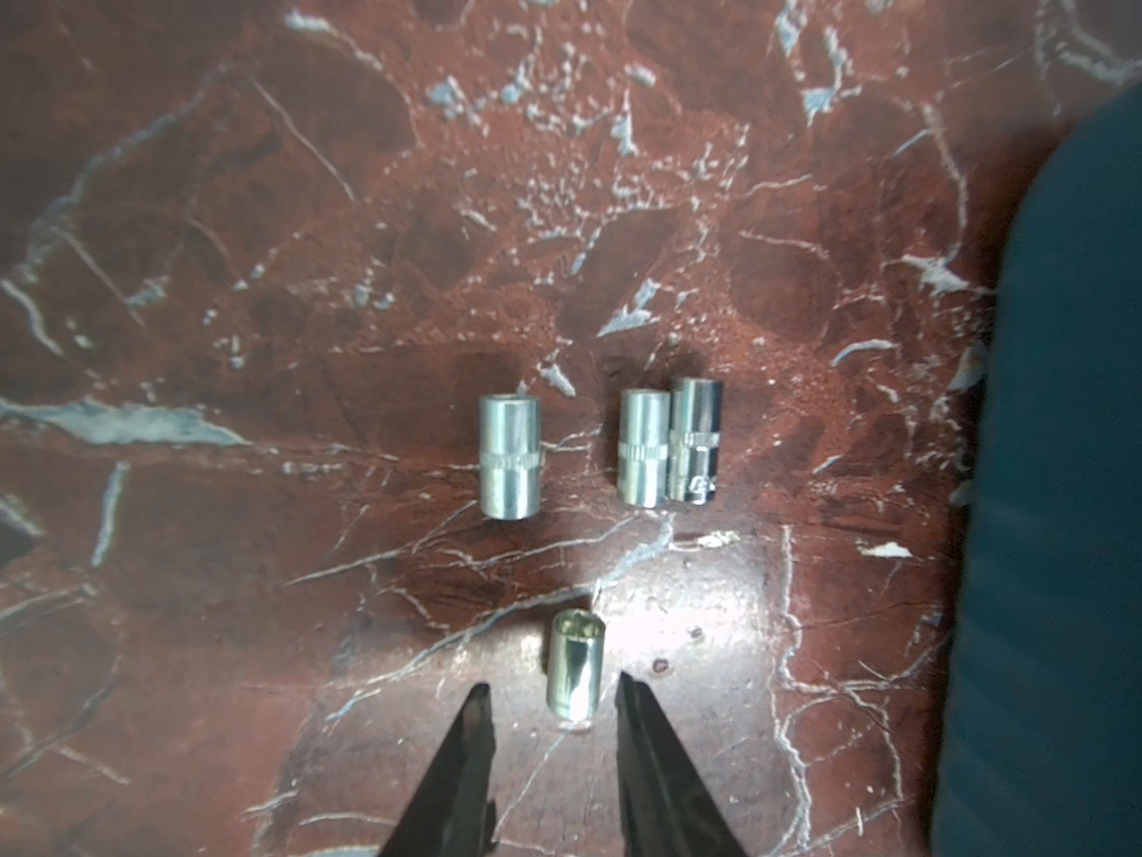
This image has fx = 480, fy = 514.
Prompt: Hey, how wide's the small chrome steel socket located at (508, 459) (centimeters)?
Response: 1.2cm

Prompt: Quick question, how long is the small chrome steel socket located at (508, 459) (centimeters)?
Response: 2.4cm

